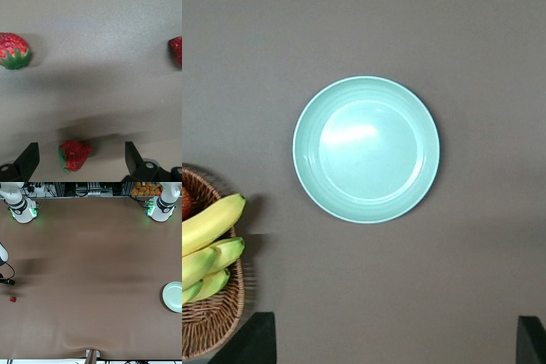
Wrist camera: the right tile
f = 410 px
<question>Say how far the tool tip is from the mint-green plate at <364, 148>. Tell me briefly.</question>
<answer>The mint-green plate at <364, 148> is 0.43 meters away.</answer>
